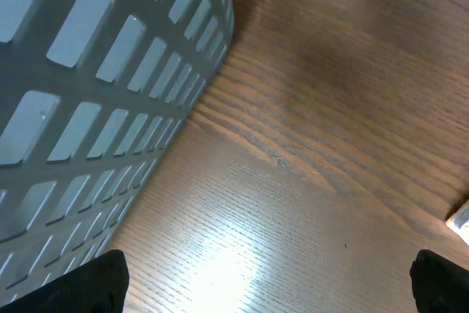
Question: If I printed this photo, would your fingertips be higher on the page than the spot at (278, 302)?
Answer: Yes.

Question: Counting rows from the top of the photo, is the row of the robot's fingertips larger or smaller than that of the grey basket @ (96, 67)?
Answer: Larger.

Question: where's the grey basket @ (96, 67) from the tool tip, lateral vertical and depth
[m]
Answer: Left 0.059 metres, up 0.057 metres, forward 0.036 metres.

